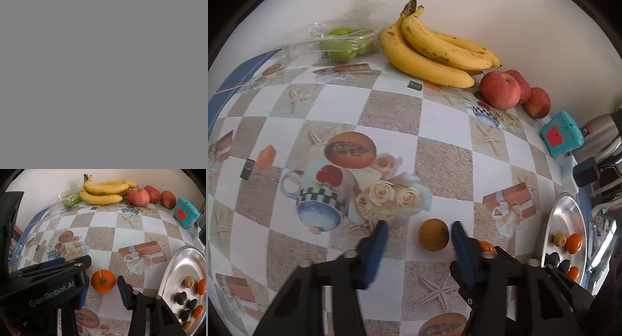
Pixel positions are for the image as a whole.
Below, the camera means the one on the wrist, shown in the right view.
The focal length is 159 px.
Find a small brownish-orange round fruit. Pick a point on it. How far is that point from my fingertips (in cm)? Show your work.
Where the fingertips would meet: at (417, 223), depth ≈ 13.1 cm
Small brownish-orange round fruit: at (433, 238), depth ≈ 11.5 cm
Forward = object depth - fingertip depth = 11.5 - 13.1 = -1.6 cm
Right of the fingertips ≈ 1.3 cm
Down from the fingertips ≈ 0.8 cm
Total distance = √(forward² + right² + down²) = √((-1.6)² + 1.3² + 0.8²) = 2.2 cm
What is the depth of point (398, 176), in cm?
14.7
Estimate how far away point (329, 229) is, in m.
0.115
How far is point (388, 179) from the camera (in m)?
0.143
